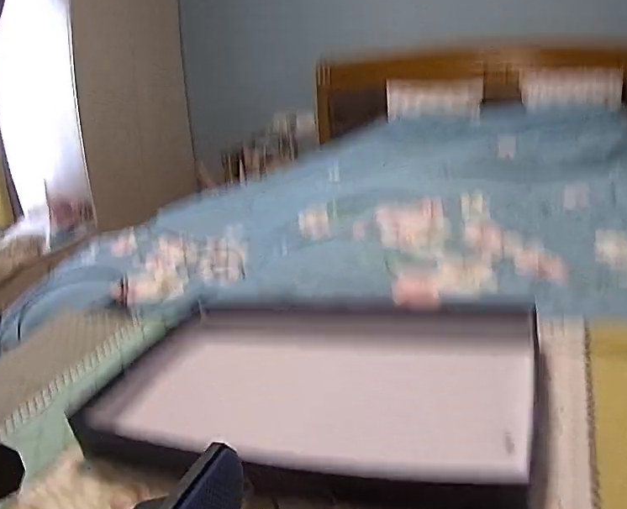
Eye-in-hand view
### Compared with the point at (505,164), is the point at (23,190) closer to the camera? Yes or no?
no

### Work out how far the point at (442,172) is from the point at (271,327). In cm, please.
~97cm

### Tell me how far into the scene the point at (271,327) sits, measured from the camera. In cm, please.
~45cm

